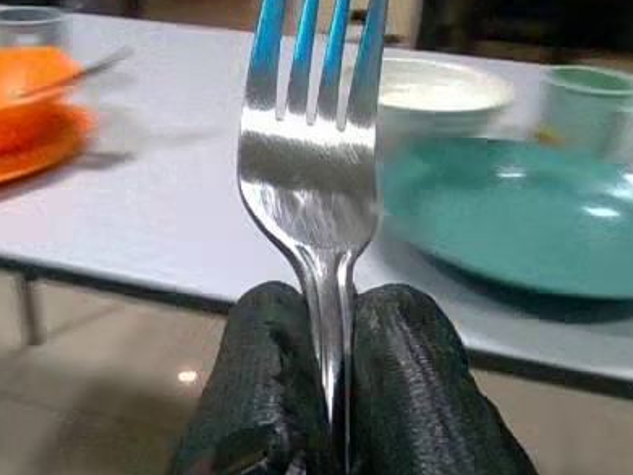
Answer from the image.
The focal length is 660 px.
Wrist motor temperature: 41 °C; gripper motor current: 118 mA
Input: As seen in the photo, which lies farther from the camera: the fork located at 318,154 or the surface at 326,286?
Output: That would be the fork located at 318,154.
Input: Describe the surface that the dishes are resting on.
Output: They are on a pale, flat tabletop with a dark edge.
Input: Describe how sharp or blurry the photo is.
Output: The object held in front is fairly sharp, while the background is blurry.
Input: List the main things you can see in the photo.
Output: fork, plates, bowls, cups, table, gripper fingers
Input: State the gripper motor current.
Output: 118 mA
